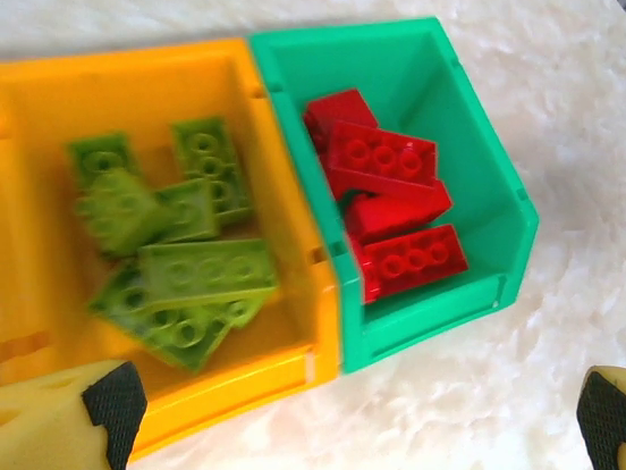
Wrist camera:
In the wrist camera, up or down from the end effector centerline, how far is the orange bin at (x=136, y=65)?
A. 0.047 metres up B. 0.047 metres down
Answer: A
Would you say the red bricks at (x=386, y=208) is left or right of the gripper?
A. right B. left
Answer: A
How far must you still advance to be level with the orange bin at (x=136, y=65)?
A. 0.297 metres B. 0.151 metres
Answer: B
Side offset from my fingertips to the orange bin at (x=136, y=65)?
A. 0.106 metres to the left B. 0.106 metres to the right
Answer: A
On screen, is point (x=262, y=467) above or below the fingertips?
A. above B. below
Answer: B
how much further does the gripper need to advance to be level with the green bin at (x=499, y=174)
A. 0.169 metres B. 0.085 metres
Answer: A
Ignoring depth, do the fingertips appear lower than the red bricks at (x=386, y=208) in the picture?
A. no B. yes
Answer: B
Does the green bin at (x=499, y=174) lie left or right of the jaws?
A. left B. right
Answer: B
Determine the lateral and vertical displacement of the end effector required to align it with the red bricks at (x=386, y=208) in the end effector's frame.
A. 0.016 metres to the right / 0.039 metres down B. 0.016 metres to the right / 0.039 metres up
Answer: A
